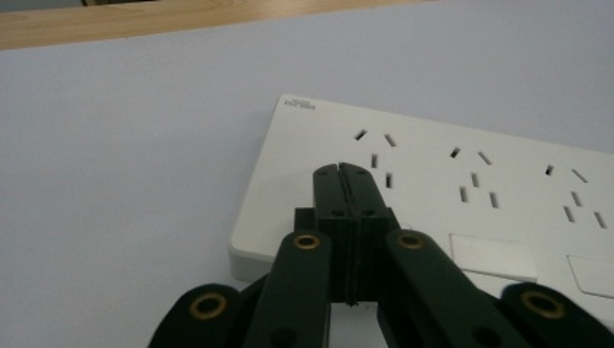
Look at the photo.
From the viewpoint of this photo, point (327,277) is 62 millimeters away.
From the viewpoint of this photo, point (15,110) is 167 millimeters away.
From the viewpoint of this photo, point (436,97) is 211 millimeters away.
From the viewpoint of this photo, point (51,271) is 120 millimeters away.
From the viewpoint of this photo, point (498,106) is 212 millimeters away.
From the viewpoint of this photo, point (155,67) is 202 millimeters away.
